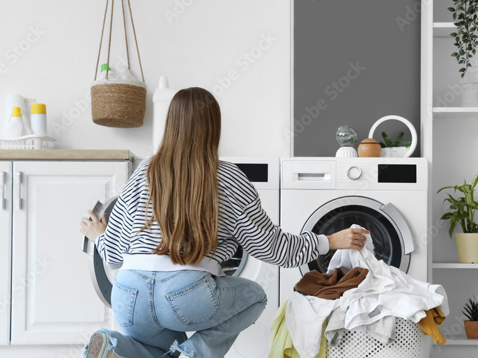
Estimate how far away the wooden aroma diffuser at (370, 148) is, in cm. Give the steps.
Edge pixels: (357, 148), (381, 148)
Real size ≈ 11.0 cm
Size in pixels = 381 − 357 = 24 px
Focal length ≈ 610 px
Depth = focal length × real size / size in pixels = 610 × 11.0 / 24 = 279.6 cm
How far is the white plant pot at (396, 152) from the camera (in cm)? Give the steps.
Edge pixels: (381, 151), (407, 151)
Real size ≈ 12.8 cm
Size in pixels = 407 − 381 = 26 px
Depth = focal length × real size / size in pixels = 610 × 12.8 / 26 = 300.3 cm
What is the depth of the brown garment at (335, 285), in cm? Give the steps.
Edge pixels: (295, 284), (362, 281)
Real size ≈ 25.7 cm
Size in pixels = √((362 − 295)² + (284 − 281)²) = 67 px
Depth = focal length × real size / size in pixels = 610 × 25.7 / 67 = 234.0 cm
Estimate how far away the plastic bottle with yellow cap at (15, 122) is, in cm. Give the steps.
Edge pixels: (15, 106), (15, 137)
Real size ≈ 14.9 cm
Size in pixels = 137 − 106 = 31 px
Depth = focal length × real size / size in pixels = 610 × 14.9 / 31 = 293.2 cm
